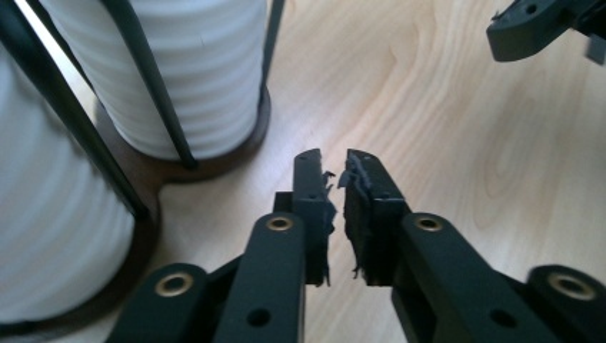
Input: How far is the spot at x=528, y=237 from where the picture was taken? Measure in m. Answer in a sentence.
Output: It's 0.217 meters away.
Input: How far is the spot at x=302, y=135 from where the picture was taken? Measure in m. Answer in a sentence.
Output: It's 0.218 meters away.
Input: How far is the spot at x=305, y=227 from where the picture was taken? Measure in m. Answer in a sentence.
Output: It's 0.070 meters away.
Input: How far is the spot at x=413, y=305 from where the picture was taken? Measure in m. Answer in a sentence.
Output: It's 0.068 meters away.
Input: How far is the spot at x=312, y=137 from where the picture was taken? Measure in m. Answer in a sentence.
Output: It's 0.219 meters away.
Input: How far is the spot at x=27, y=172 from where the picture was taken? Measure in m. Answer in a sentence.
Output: It's 0.081 meters away.
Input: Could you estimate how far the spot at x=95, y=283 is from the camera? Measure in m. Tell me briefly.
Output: 0.137 meters.
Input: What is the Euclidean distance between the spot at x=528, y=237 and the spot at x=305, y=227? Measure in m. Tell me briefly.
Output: 0.218 meters
